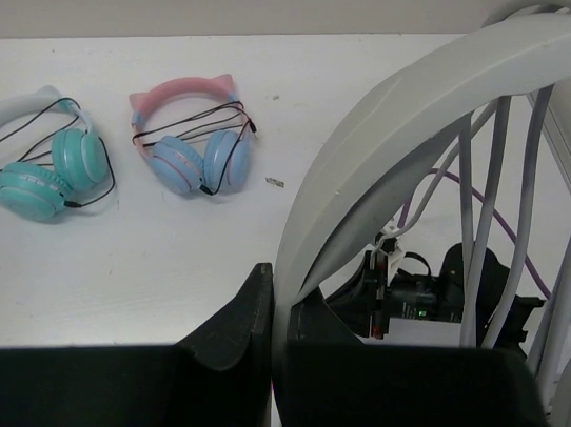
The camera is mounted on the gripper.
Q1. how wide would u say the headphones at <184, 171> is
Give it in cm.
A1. 18 cm

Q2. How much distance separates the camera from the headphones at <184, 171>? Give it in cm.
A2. 58 cm

